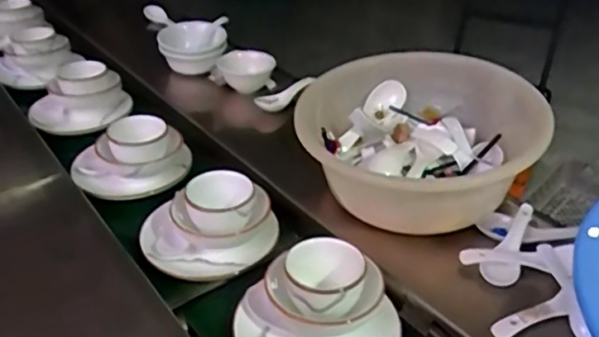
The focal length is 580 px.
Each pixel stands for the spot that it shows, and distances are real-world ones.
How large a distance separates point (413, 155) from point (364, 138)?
0.08 meters

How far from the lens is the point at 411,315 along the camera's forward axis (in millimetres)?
566

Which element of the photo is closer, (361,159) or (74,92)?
(361,159)

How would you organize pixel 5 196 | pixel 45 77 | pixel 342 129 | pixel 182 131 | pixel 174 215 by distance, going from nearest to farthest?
pixel 174 215 < pixel 342 129 < pixel 182 131 < pixel 45 77 < pixel 5 196

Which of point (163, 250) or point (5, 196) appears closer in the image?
point (163, 250)

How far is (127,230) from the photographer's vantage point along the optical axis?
2.288 feet

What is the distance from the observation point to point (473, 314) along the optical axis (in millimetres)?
568

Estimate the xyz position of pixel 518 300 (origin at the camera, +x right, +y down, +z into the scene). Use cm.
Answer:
(20.6, 12.4, 54.9)

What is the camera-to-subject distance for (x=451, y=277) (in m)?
0.60

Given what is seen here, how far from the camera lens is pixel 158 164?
74.6cm

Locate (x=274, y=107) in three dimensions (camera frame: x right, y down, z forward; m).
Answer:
(-0.039, -0.093, 0.896)

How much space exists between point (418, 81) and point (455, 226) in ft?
0.74

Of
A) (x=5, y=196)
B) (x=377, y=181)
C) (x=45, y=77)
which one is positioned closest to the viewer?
(x=377, y=181)

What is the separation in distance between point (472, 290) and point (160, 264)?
0.33m

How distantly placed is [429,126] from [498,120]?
7.9 centimetres

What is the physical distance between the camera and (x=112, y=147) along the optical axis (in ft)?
2.41

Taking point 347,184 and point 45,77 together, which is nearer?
point 347,184

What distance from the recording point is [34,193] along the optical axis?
5.264ft

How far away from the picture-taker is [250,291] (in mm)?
570

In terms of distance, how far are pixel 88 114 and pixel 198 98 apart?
18.5 cm

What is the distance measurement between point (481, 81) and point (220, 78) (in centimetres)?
41.5

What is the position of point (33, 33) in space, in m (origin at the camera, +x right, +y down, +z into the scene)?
(-0.496, -0.252, 1.089)

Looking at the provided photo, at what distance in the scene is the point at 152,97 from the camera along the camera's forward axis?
3.191 feet
